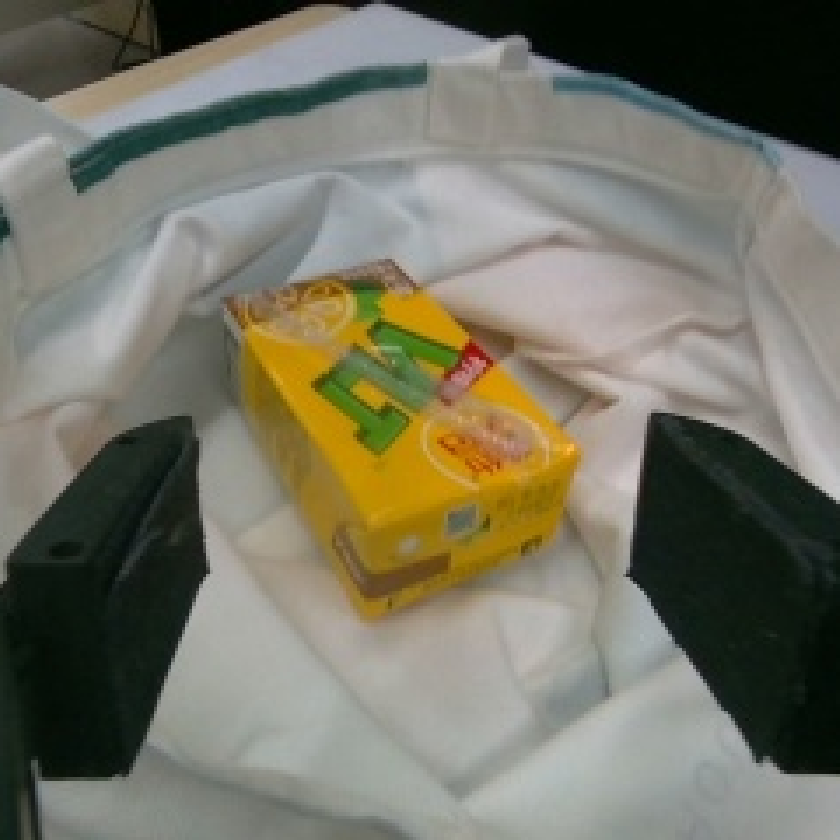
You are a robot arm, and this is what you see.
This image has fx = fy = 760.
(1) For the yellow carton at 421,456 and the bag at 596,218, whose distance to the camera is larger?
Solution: the bag
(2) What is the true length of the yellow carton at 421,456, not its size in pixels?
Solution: 10.8 centimetres
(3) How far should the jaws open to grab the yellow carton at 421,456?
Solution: 7.0 centimetres
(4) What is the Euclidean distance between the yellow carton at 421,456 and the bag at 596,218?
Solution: 14.9 centimetres
